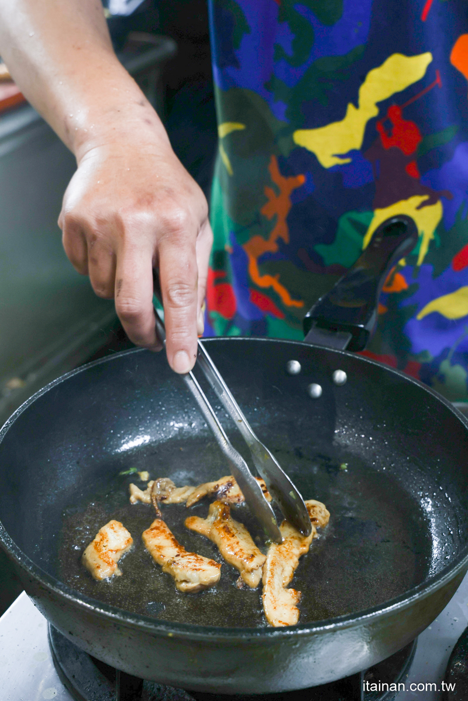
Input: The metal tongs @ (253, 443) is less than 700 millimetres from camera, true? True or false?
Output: True
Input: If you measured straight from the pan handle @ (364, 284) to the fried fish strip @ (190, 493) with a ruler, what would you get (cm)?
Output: 18.0 centimetres
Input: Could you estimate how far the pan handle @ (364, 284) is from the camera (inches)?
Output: 21.6 inches
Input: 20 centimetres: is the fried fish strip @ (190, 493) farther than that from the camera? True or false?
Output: True
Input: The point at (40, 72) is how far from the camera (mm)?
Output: 531 millimetres
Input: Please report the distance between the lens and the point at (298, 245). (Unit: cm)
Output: 64.5 centimetres
